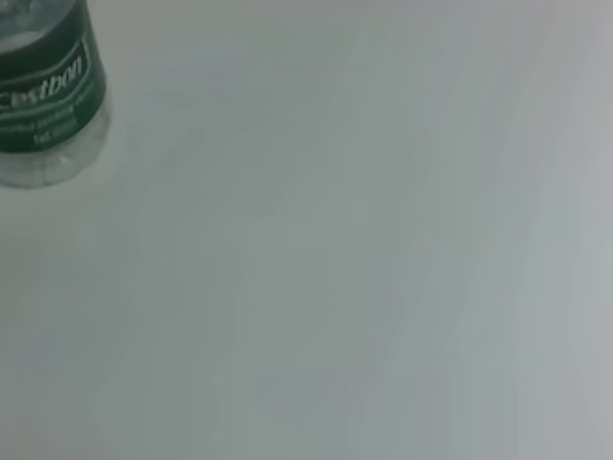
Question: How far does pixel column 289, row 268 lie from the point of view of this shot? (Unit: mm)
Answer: About 398 mm.

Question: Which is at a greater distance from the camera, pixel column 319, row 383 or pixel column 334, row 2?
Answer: Pixel column 334, row 2.

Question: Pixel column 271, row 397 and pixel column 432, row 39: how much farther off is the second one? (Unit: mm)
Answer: About 91 mm.

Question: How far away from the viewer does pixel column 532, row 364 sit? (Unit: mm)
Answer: About 375 mm.

